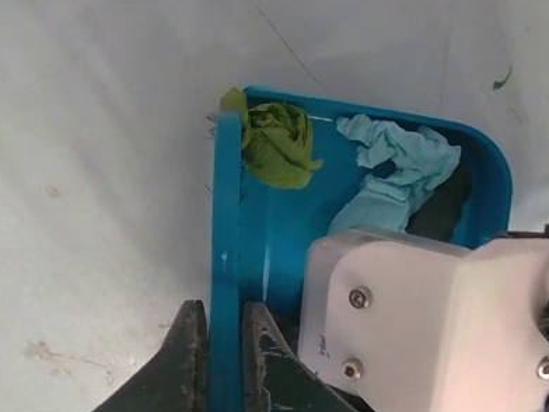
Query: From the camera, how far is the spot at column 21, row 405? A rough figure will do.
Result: 257 millimetres
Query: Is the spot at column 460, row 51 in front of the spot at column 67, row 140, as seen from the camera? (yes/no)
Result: no
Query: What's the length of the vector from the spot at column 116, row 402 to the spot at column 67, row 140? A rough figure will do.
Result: 173 millimetres
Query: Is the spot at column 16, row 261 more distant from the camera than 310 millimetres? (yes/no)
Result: no
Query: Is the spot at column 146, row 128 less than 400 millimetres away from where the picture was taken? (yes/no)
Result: yes
